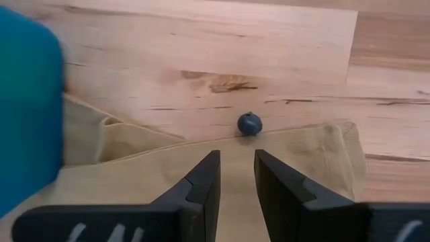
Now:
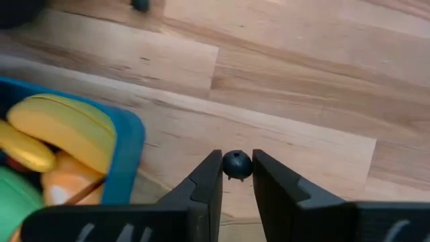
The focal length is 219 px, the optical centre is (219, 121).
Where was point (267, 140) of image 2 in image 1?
[211, 35]
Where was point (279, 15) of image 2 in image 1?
out of view
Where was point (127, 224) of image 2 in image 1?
on the gripper
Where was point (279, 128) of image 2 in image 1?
[224, 17]
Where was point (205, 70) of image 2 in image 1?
out of view
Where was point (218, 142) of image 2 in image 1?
[152, 48]
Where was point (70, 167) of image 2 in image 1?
out of view
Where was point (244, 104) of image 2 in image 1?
out of view
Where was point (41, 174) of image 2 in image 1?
out of view
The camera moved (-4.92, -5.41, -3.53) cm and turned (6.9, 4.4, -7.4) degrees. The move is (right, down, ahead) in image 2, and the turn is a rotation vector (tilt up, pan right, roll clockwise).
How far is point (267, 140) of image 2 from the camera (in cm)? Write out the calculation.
Match in image 1: (211, 35)
Lens distortion: small
Without the rotation = (211, 35) rotated by (-6.9, -4.4, 7.4) degrees = (204, 63)
Shift in y = 63 - 140 = -77 px
Pixels from centre = 63 - 121 = -58 px
Depth = (focal length * move down - pixels from centre * move ahead) / shift = (219 * (-5.41) - (-58) * (-3.53)) / (-77) = (-1184.79 - 204.74) / (-77) = -1389.53 / (-77) = 18.0 cm
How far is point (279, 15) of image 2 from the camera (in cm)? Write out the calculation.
Match in image 1: out of view, so can't triangulate
Estimated depth: about 17.6 cm
